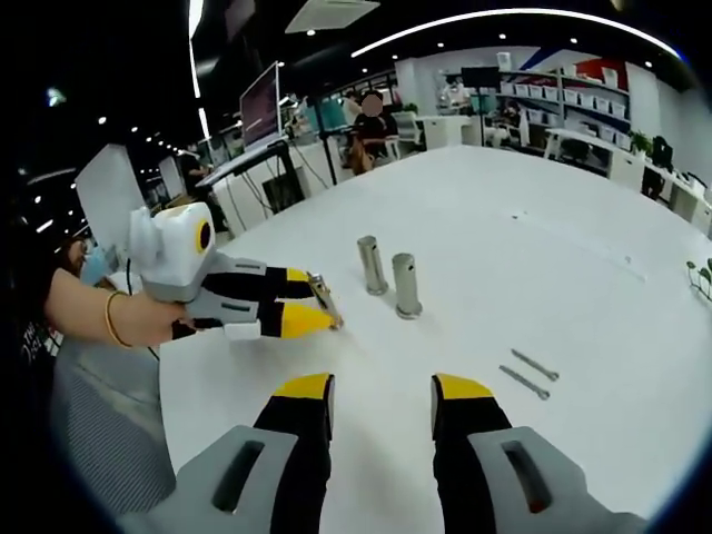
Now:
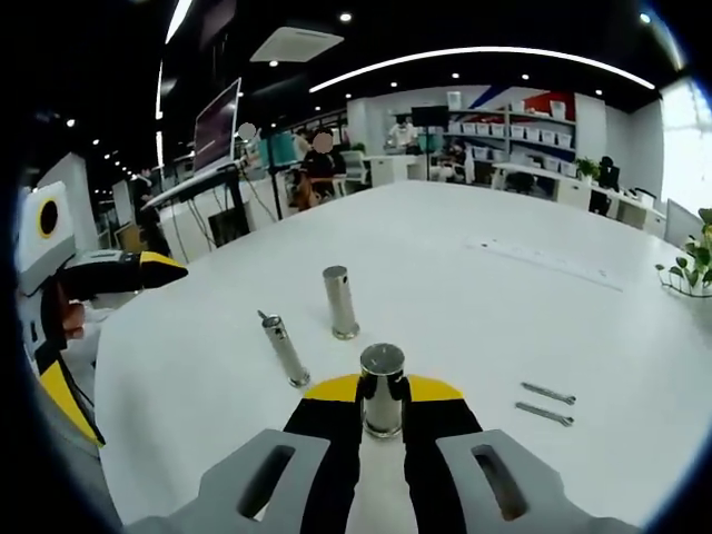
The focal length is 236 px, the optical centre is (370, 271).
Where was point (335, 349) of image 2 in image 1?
[367, 301]
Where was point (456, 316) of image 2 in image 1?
[472, 283]
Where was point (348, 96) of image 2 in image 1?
[395, 57]
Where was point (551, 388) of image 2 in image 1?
[537, 361]
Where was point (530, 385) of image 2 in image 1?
[518, 353]
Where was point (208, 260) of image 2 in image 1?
[264, 229]
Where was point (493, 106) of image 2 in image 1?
[544, 68]
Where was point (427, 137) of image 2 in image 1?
[480, 98]
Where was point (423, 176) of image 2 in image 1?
[477, 137]
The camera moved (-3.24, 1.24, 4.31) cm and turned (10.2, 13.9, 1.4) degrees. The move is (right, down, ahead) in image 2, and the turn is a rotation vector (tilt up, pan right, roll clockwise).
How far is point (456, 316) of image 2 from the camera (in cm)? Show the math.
Match in image 1: (472, 283)
Lens distortion: small
With the camera's turn undone = (472, 283) rotated by (-10.2, -13.9, -1.4) degrees = (412, 322)
Shift in x = 412 − 456 = -44 px
Pixels from centre = 412 − 370 = 42 px
Depth = (focal length × move right − pixels from centre × move ahead) ÷ shift = (236 × (-3.24) − 42 × 4.31) ÷ (-44) = (-764.64 − 181.02) ÷ (-44) = -945.66 ÷ (-44) = 21.5 cm
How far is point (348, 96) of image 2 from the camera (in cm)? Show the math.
Match in image 1: (395, 57)
Lens distortion: too large to triangulate
Depth by eye ≈ 472.9 cm
